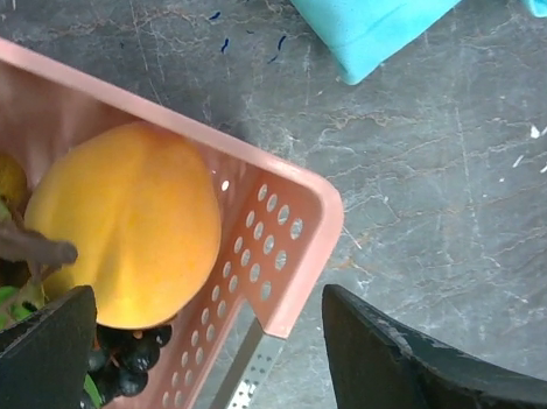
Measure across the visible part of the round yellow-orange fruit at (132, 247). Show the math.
True size ~ 7.9 cm
Edge pixels: (99, 136), (155, 324)
Apparent size = sqrt((155 - 99)**2 + (324 - 136)**2) = 196 px
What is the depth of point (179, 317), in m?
0.264
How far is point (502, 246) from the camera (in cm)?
27.9
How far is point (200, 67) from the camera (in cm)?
21.9
